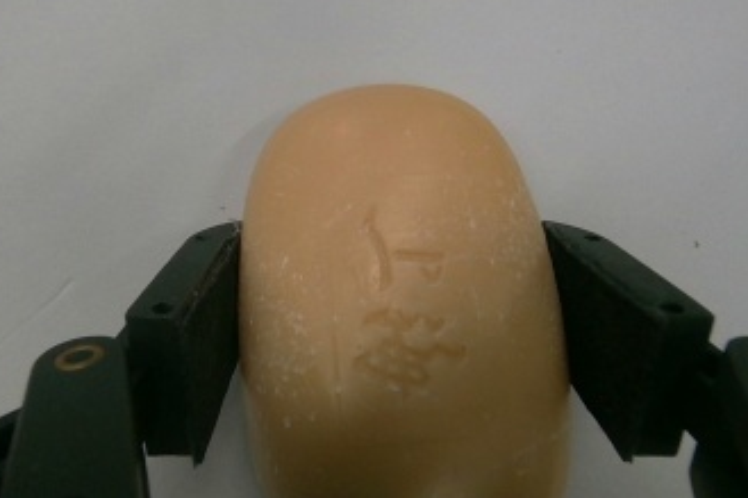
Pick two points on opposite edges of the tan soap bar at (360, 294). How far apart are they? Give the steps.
Actual size ≈ 5.1 cm
Endpoints: (242, 294), (555, 294)
Apparent size = 555 − 242 = 313 px
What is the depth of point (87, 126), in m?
0.12
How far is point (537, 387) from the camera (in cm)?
7.2
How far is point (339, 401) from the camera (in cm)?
6.8
